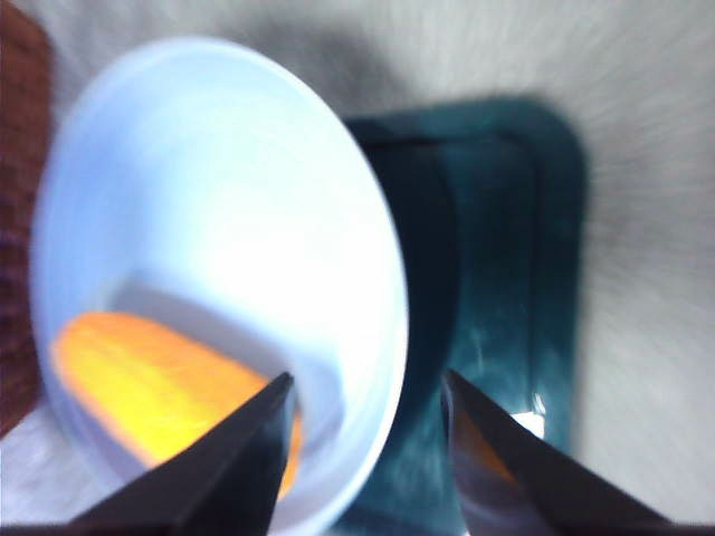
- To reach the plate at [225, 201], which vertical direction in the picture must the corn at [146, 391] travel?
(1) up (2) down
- (1) up
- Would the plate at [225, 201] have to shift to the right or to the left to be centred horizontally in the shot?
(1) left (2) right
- (2) right
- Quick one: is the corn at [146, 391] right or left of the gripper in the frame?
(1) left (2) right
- (1) left
